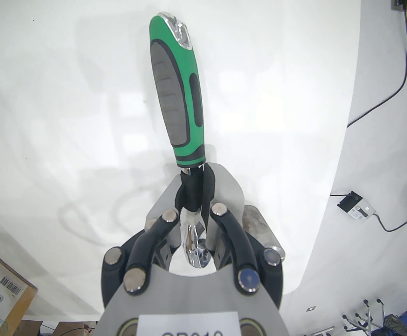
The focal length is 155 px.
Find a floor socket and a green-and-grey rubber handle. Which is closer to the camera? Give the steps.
Floor socket: pixel (356, 209), depth ≈ 89.8 cm
Green-and-grey rubber handle: pixel (177, 95), depth ≈ 8.7 cm
Comparison: 8.7 < 89.8
Answer: green-and-grey rubber handle
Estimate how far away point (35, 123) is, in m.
0.113
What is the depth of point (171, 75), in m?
0.083
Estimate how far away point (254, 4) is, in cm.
8.8
